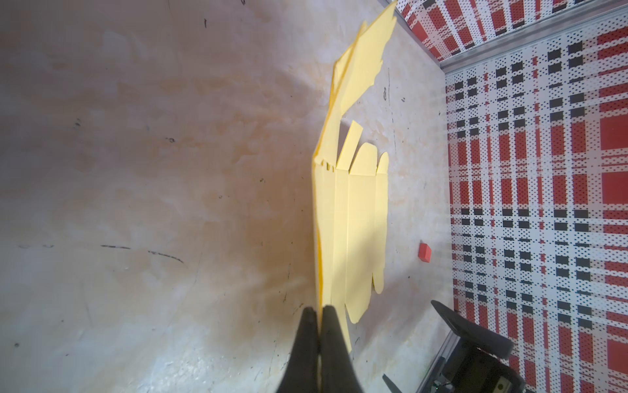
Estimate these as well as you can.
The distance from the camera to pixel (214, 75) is 18.2 centimeters.
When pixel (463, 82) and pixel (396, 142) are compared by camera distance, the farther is pixel (463, 82).
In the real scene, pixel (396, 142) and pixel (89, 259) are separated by 42.2 centimeters, point to point.
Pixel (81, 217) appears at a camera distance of 12.8 centimeters.
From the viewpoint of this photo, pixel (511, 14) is 51.9 centimeters away.
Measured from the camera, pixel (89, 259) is 12.9 centimeters away.
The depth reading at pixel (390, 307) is 38.7 centimeters.
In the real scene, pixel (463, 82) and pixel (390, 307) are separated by 66.2 centimeters, point to point.
